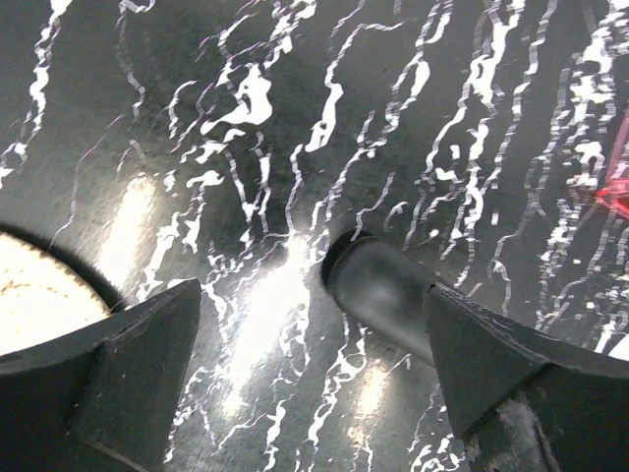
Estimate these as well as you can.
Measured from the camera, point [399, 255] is 282mm away.
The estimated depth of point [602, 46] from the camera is 334mm.
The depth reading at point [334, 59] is 276mm.
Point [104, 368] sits 82mm from the camera.
